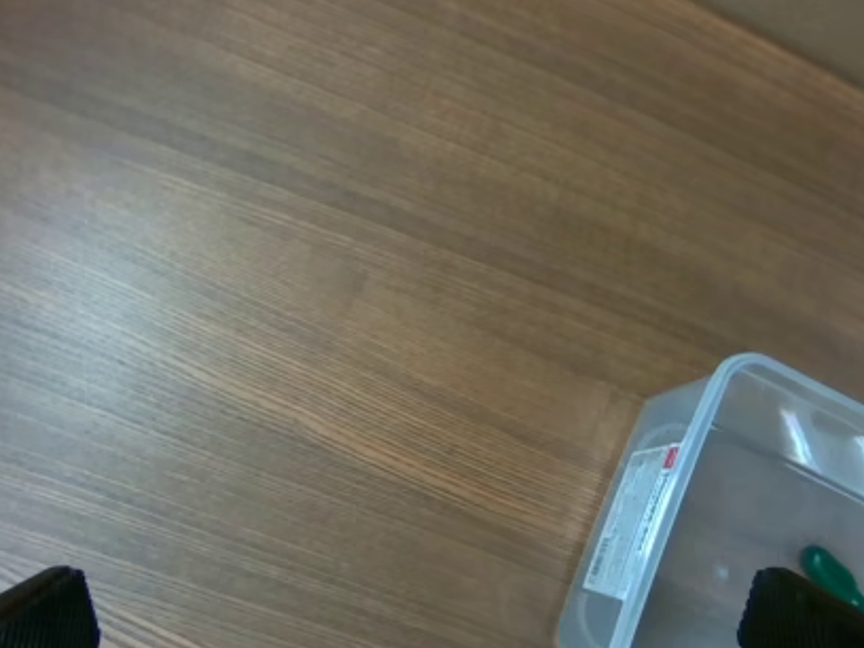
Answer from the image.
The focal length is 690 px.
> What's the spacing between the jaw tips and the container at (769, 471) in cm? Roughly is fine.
40 cm
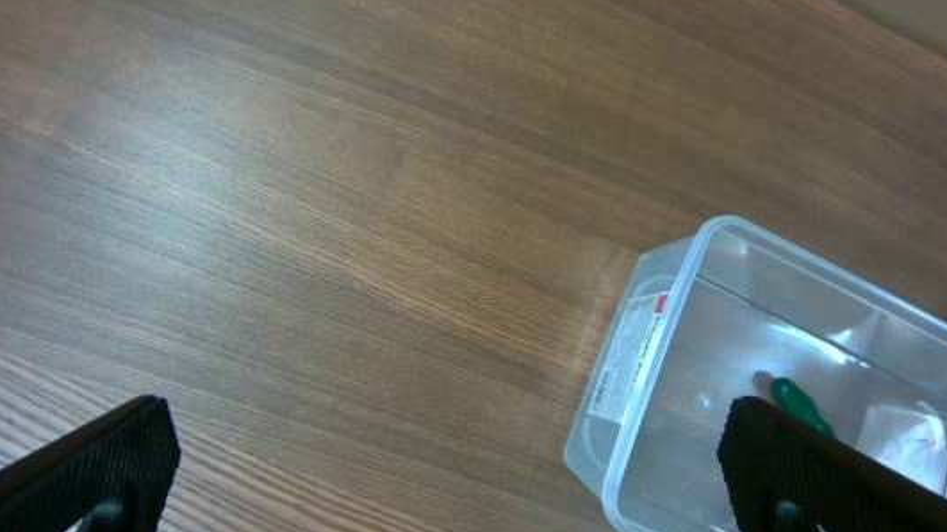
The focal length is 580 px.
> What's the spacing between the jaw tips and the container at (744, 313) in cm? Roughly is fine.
40 cm
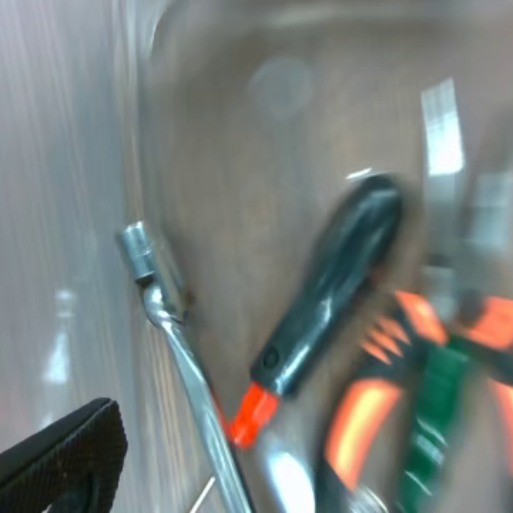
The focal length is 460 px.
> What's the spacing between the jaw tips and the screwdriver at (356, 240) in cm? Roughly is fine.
8 cm
